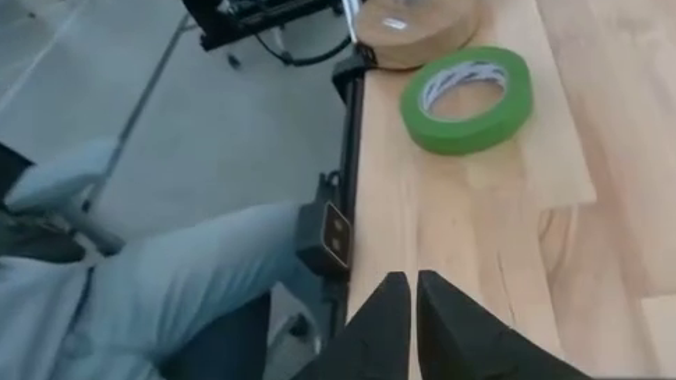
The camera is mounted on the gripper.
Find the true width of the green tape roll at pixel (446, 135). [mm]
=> ~115 mm
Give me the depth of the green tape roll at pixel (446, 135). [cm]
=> ~39.4 cm
